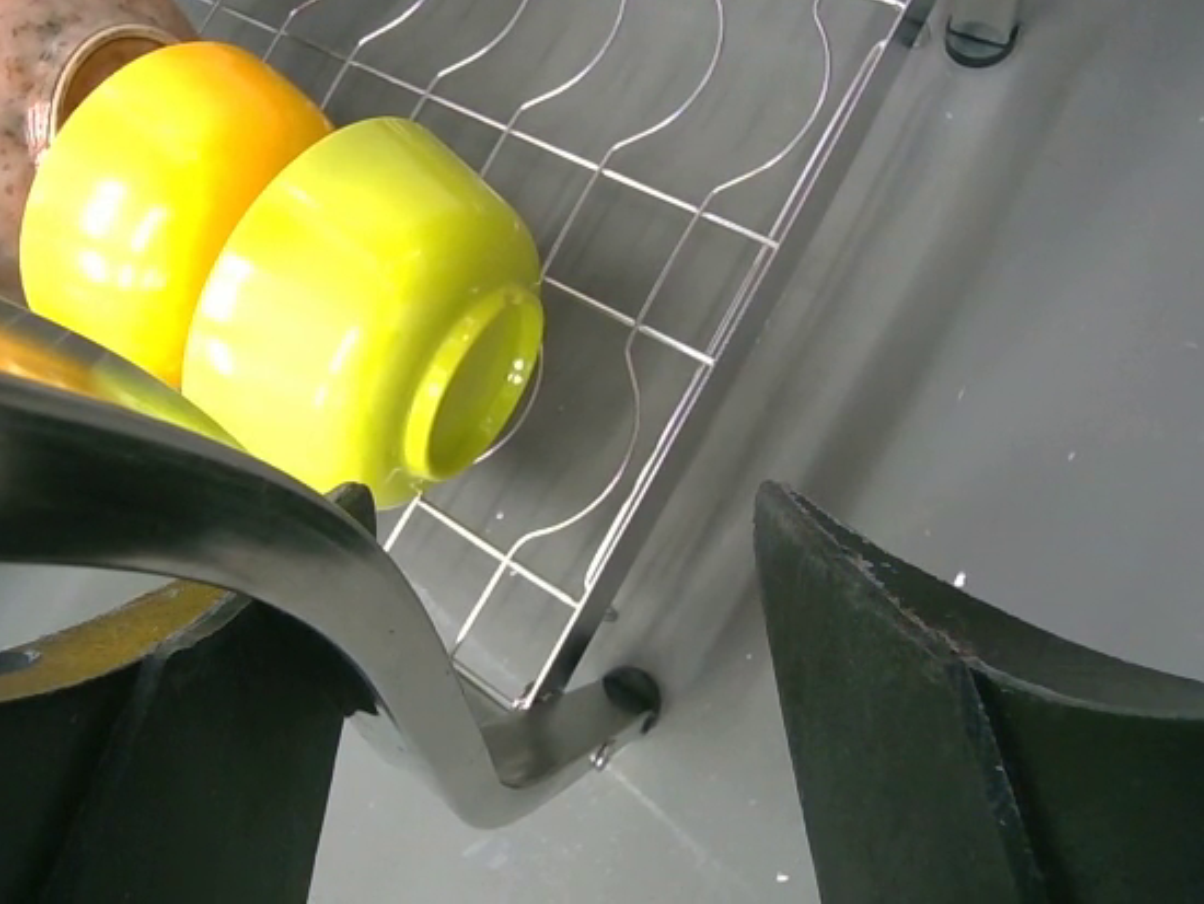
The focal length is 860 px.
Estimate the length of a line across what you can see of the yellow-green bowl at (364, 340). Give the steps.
True size ≈ 8.7 cm
Opposite edges: (246, 214), (502, 427)
Size in pixels = √((502 - 246)² + (427 - 214)²) = 333 px
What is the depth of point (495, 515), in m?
0.314
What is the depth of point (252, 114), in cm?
23.1
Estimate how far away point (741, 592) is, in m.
0.283
